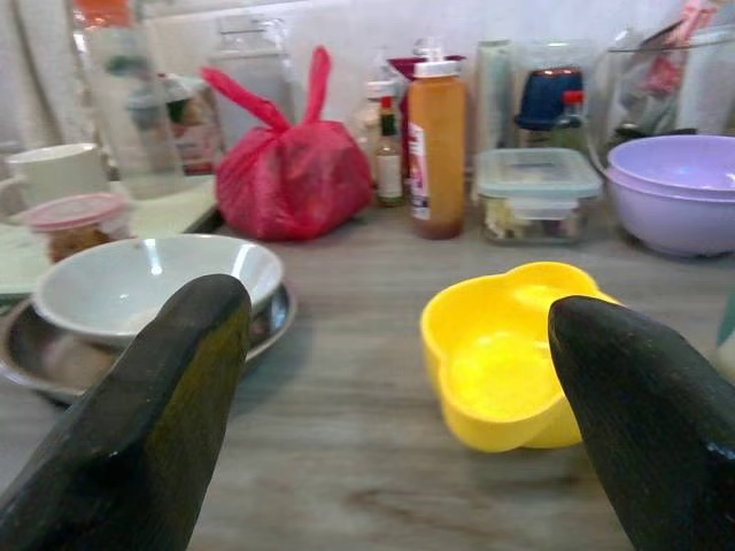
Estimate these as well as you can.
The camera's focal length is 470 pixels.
Operator: Let me know the depth of the point at column 144, row 156.
Robot: 0.607 metres
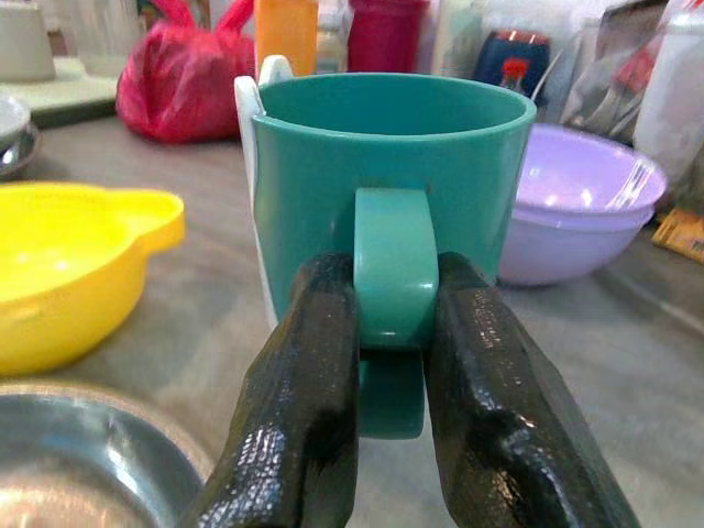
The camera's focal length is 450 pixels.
Operator: Let me know the depth of the point at column 394, row 386.
Robot: 0.083 metres
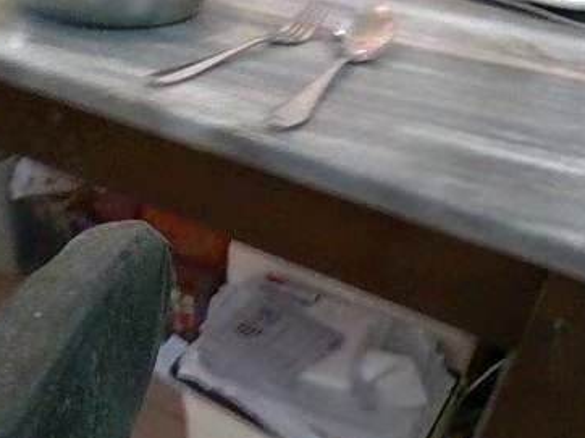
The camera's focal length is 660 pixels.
Operator: Let me know the depth of the point at column 141, row 231.
Robot: 0.096 metres
